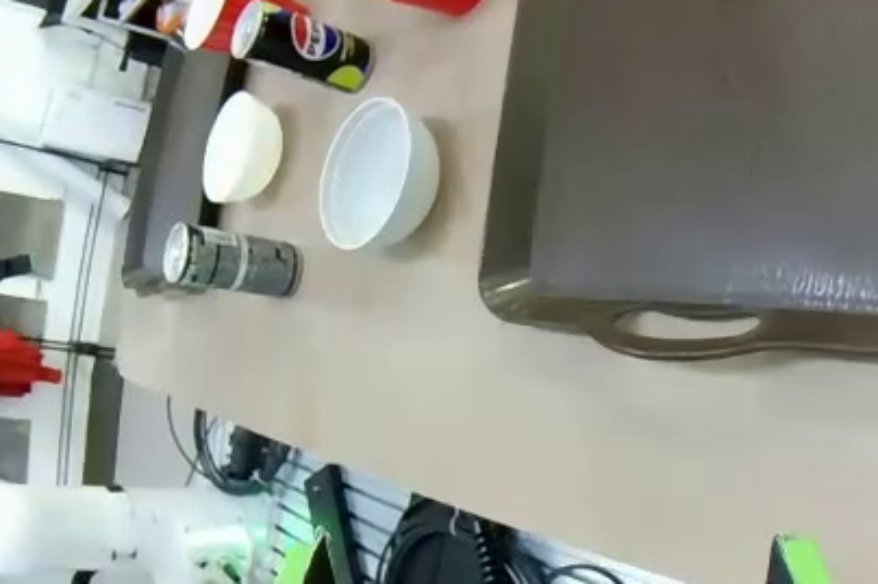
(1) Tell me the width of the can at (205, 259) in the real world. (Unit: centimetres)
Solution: 4.7 cm.
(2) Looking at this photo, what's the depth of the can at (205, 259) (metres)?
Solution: 0.619 m.
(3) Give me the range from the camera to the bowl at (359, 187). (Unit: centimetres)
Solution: 61.0 cm.
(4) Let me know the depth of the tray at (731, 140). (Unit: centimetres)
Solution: 39.6 cm.
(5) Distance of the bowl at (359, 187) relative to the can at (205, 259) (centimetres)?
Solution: 14.7 cm.
